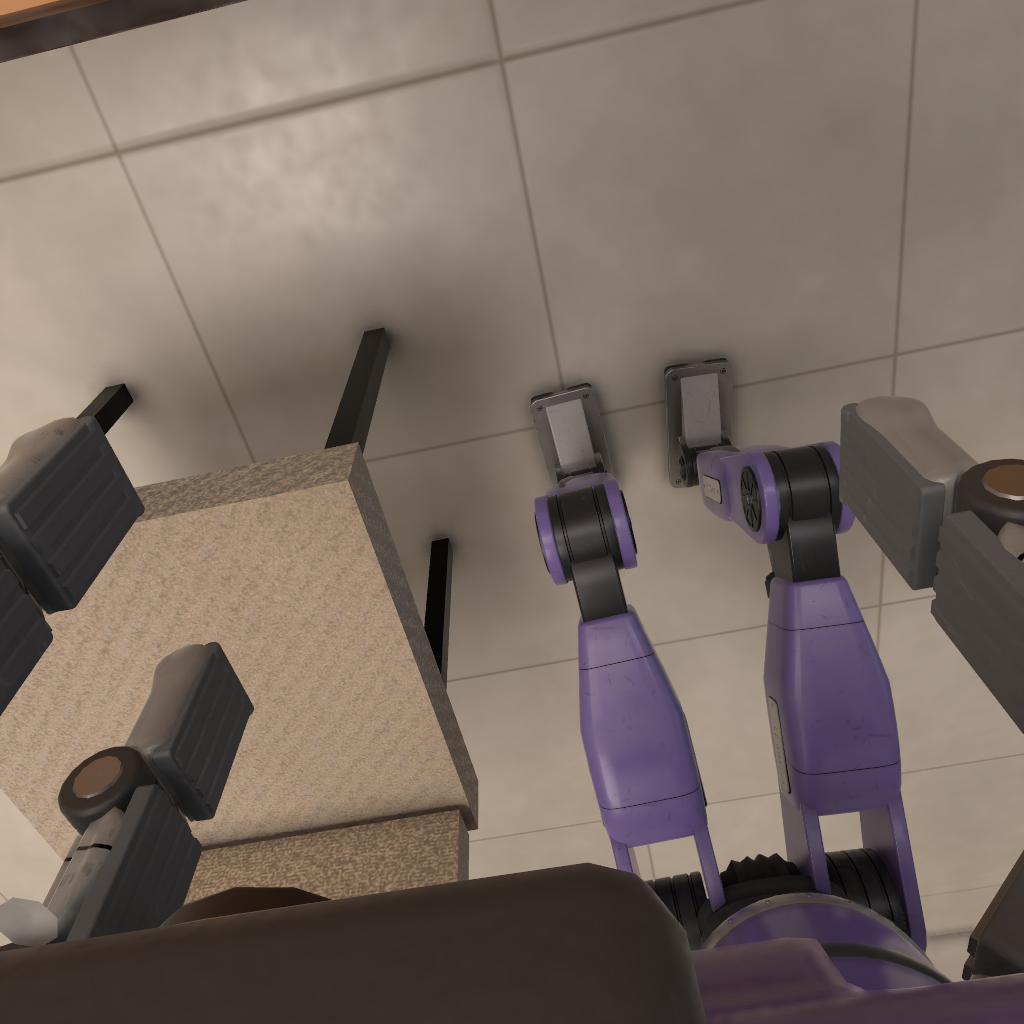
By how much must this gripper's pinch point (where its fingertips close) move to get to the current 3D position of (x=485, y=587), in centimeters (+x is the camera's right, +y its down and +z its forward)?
(-4.5, 13.3, 126.5)

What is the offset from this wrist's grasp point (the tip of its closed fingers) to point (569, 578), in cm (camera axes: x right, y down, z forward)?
(6.0, 6.6, 64.8)

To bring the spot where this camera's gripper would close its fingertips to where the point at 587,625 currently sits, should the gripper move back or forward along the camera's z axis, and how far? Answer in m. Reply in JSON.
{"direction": "forward", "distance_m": 0.630}

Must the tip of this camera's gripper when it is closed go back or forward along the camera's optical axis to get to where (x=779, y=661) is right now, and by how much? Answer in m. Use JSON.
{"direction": "forward", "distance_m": 0.621}

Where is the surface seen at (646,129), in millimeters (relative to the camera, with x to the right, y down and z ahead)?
(172, -490, 1024)

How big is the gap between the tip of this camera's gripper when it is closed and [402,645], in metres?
0.664

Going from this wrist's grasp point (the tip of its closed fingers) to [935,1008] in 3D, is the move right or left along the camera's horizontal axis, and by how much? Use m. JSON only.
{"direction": "right", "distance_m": 0.023}

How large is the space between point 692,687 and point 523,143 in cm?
104.2

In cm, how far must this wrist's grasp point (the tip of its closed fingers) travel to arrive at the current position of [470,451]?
112.1

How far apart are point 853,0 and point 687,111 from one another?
220 mm

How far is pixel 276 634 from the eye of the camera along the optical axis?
2.569 ft

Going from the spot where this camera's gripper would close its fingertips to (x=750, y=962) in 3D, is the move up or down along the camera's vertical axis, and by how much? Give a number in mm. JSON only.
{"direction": "down", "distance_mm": 26}

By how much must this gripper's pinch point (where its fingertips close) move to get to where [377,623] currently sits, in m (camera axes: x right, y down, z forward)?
(-0.129, 0.108, 0.626)

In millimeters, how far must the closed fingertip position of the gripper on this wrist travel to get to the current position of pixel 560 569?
637

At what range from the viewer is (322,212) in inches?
41.94

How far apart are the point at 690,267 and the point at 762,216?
113 mm

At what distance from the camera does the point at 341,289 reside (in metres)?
1.122

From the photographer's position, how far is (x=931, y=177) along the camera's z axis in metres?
1.067

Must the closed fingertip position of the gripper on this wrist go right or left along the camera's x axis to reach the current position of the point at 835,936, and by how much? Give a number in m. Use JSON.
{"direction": "right", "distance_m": 0.239}

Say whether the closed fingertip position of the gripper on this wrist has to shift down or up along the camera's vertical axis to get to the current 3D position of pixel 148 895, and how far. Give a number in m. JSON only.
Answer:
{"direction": "down", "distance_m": 0.061}
